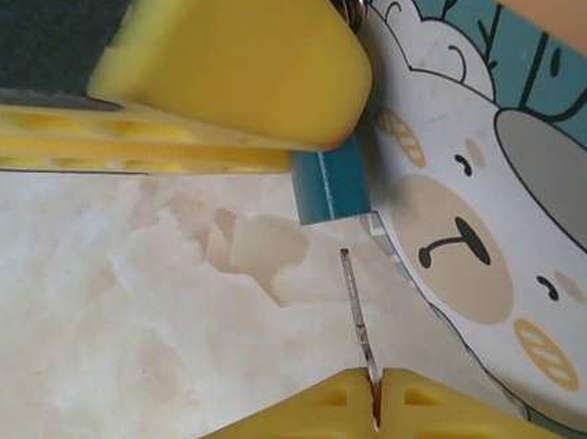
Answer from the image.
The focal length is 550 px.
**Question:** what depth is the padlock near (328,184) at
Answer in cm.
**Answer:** It's about 9 centimeters away.

